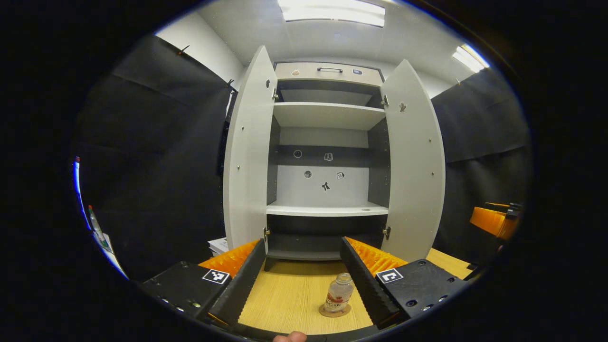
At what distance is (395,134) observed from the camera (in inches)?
17.74

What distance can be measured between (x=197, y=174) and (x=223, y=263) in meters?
0.914

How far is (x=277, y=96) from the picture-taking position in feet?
1.717

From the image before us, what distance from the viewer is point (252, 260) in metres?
0.104

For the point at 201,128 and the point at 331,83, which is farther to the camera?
the point at 201,128

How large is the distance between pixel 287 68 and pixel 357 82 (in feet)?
1.050

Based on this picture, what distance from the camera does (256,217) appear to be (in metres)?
0.394

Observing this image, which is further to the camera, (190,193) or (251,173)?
(190,193)

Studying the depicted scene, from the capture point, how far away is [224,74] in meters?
1.097

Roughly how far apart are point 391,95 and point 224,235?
4.596 ft

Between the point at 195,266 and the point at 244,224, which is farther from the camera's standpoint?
the point at 244,224

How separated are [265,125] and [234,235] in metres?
0.362

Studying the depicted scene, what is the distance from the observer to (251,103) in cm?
31.4

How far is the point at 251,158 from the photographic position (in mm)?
359

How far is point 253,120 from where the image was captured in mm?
345

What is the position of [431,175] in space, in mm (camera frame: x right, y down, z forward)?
(314, 7, 273)

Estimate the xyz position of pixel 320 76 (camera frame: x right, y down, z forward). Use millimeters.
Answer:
(75, -466, 515)

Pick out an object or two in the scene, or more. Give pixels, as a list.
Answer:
- round brown coaster [323, 311]
